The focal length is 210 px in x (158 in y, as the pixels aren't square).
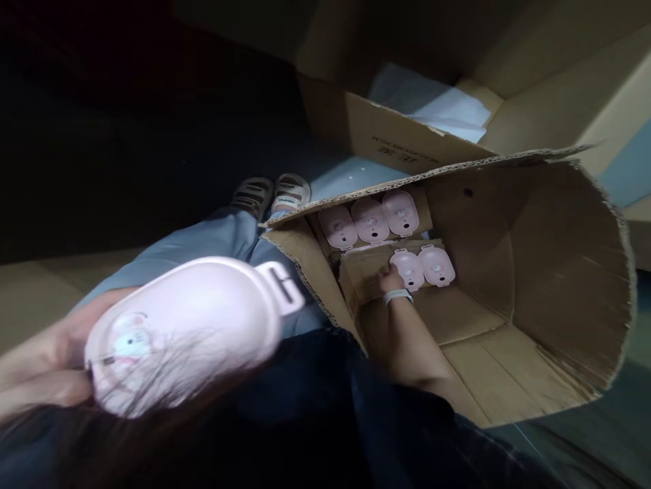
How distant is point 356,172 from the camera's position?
2.194 ft

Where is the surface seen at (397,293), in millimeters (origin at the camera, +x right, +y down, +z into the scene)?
(159, 142, 452)

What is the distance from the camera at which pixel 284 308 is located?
0.12m

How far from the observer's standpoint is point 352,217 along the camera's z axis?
611 mm

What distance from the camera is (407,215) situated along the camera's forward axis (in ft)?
1.96

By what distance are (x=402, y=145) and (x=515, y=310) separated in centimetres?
55.5

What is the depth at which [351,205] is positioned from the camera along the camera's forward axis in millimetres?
604

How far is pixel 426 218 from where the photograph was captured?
0.64 m

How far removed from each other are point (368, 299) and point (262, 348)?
63.2cm

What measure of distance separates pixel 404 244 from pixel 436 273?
0.16 meters

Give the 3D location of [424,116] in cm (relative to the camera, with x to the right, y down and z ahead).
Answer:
(27.9, -47.8, 56.9)

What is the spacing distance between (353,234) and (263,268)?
51.6 centimetres

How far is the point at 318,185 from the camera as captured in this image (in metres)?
0.69

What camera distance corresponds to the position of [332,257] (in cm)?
71.7

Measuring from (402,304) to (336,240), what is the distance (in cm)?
29.4

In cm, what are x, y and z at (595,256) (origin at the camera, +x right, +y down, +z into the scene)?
(36.4, 2.1, 25.5)

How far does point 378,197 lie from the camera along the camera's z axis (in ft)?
1.96

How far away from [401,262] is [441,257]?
125mm

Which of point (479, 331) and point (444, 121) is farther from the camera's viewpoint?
point (444, 121)
